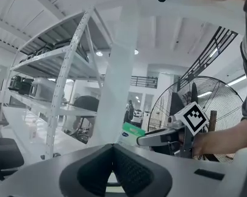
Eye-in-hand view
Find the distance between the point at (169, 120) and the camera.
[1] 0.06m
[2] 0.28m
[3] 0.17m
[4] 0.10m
[2]
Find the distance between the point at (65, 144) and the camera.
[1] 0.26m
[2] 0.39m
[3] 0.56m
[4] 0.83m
[4]
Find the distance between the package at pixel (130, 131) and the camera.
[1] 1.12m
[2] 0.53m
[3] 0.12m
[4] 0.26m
[4]
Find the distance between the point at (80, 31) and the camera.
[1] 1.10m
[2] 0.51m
[2]
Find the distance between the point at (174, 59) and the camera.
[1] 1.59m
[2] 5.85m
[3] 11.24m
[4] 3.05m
[2]
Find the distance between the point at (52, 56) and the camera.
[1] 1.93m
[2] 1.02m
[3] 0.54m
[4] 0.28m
[3]
